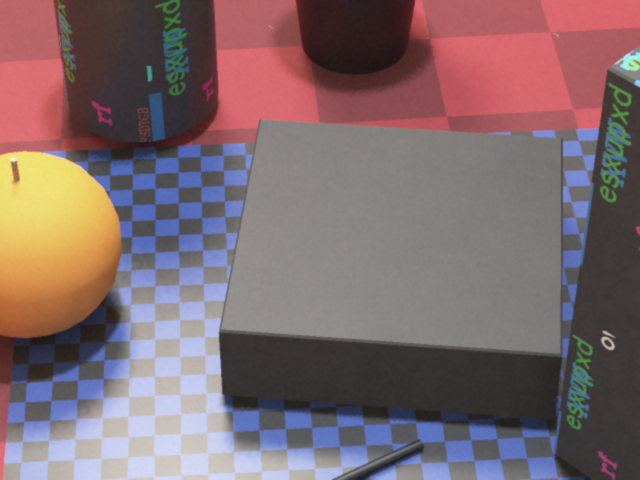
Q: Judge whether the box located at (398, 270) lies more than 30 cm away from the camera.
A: Yes
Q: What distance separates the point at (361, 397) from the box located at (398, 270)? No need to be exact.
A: 5 cm
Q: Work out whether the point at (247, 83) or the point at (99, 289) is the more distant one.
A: The point at (247, 83)
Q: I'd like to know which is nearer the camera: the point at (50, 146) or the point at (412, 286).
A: The point at (412, 286)
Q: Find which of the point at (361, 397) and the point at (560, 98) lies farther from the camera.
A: The point at (560, 98)
